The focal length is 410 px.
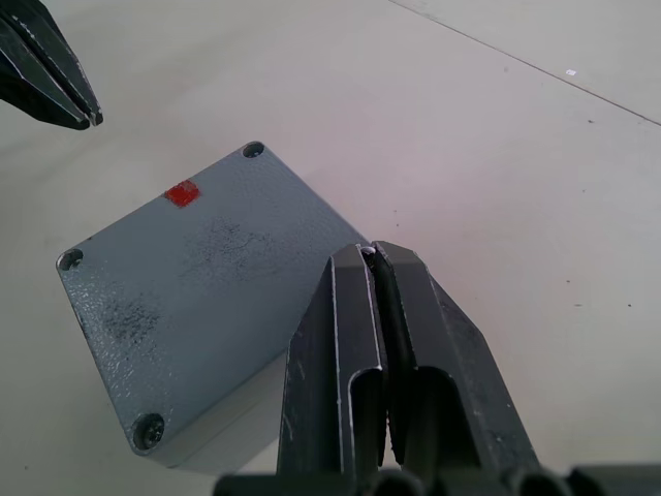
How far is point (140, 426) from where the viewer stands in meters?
0.09

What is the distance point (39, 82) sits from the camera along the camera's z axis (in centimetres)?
12.1

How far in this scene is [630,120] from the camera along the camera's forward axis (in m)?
0.21

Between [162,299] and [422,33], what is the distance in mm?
261

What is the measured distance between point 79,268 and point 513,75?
9.75 inches

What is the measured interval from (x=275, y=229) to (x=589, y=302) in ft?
0.40

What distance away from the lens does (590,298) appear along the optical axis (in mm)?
153

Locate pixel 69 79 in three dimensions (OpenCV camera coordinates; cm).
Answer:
(-8.5, -5.4, 12.9)

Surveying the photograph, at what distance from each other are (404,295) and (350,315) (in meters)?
0.01

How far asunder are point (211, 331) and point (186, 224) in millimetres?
39

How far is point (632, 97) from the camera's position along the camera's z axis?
0.22 m

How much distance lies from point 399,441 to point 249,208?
3.29 inches

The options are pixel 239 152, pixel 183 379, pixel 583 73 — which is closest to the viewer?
pixel 183 379

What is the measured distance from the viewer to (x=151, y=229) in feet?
0.41

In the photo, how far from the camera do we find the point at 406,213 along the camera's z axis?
7.43 inches

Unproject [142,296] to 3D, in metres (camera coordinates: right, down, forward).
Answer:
(-0.053, 0.014, 0.112)

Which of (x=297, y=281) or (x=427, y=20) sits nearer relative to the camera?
(x=297, y=281)

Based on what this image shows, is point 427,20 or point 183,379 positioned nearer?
point 183,379

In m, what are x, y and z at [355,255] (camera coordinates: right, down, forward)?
(0.005, 0.002, 0.085)

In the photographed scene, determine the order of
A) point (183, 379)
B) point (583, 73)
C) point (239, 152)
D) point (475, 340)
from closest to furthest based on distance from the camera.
point (475, 340), point (183, 379), point (239, 152), point (583, 73)

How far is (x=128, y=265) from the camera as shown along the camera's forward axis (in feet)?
0.39

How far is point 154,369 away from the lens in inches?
3.90
